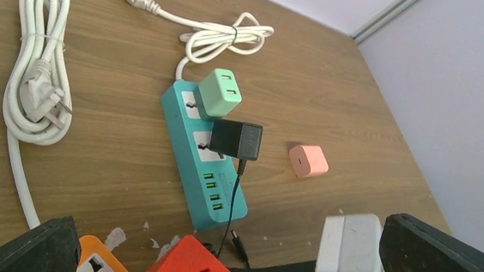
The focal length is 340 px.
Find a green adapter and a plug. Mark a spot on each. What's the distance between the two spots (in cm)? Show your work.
Green adapter: at (220, 95), depth: about 33.9 cm
Plug: at (234, 138), depth: about 31.8 cm
Offset across the image: about 4.4 cm
Depth offset = 33.9 - 31.8 = 2.1 cm
Distance = sqrt(offset across the image^2 + depth offset^2) = sqrt(4.4^2 + 2.1^2) = 4.9 cm
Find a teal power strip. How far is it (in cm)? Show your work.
Pixel: (208, 172)
Opposite edges: (184, 81), (220, 224)
Span in pixels = sqrt((220 - 184)^2 + (224 - 81)^2) = 147 px
Physical span: about 15.8 cm
Depth = focal length * physical span / span in pixels = 340 * 15.8 / 147 = 36.5 cm
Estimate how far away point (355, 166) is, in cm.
57.3
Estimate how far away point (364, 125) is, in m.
0.67
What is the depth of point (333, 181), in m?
0.51
